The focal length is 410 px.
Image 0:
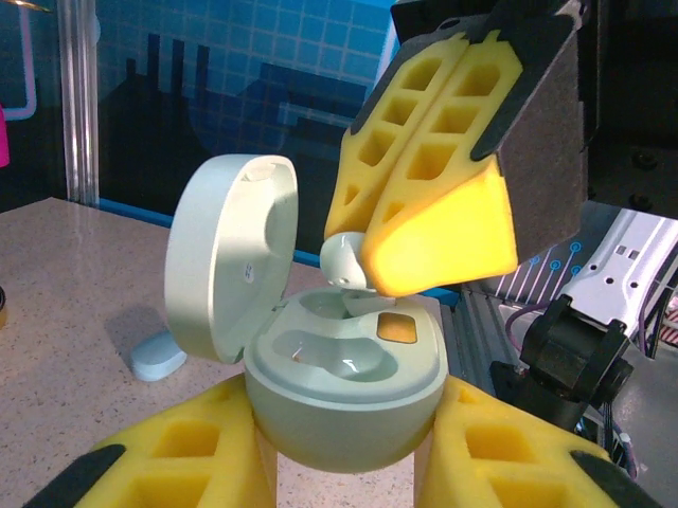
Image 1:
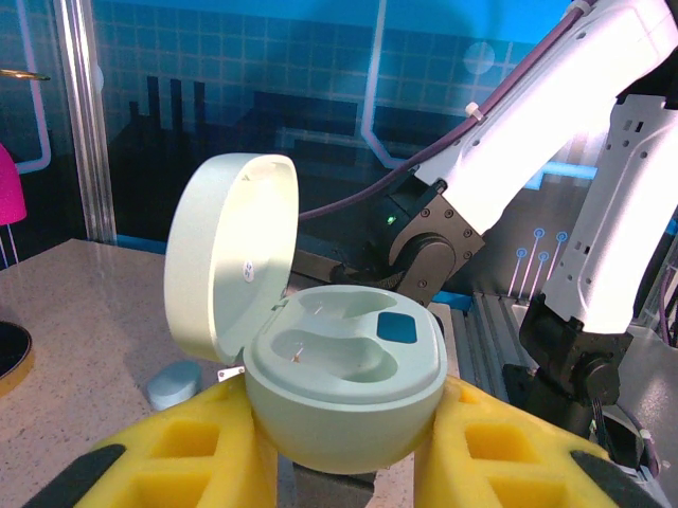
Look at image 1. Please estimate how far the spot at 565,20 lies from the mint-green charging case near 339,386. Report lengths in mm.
318

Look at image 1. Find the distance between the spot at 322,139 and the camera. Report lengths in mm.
688

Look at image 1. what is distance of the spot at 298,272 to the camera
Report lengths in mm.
293

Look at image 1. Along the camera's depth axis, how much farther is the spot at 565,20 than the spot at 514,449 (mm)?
210

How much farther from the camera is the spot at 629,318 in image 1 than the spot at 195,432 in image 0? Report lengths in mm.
292

